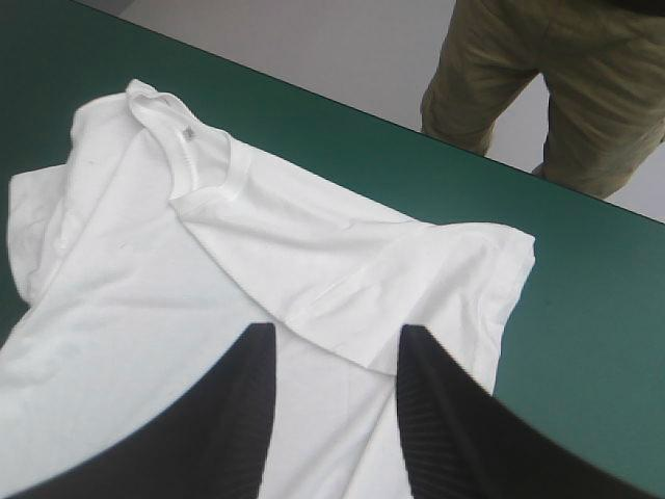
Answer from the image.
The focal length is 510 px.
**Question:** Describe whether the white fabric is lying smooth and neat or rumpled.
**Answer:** Rumpled, with loose folds

**Question:** How big is the depth gap between the T-shirt near (208, 269) and the point at (554, 438)? (in inches) No need to be exact. Don't use digits.
**Answer:** three inches

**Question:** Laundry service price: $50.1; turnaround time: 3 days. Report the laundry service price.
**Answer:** $50.1

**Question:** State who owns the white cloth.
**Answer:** Can't tell from the photo

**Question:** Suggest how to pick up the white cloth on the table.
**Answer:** Pinch a raised fold gently and lift slowly

